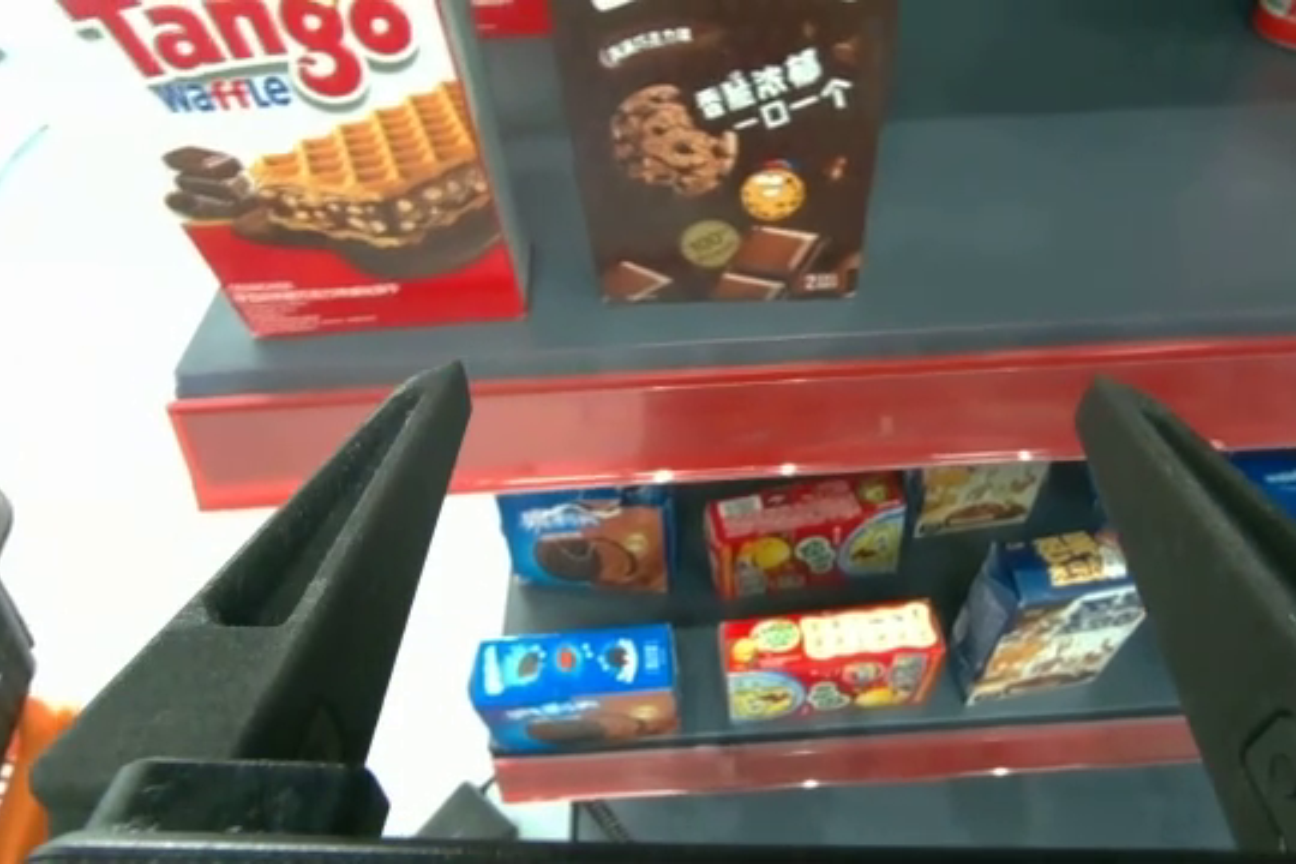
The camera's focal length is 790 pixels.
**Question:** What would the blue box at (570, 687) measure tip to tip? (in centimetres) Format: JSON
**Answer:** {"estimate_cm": 12.2}

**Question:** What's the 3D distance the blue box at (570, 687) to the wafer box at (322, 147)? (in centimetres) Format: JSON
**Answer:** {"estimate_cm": 35.0}

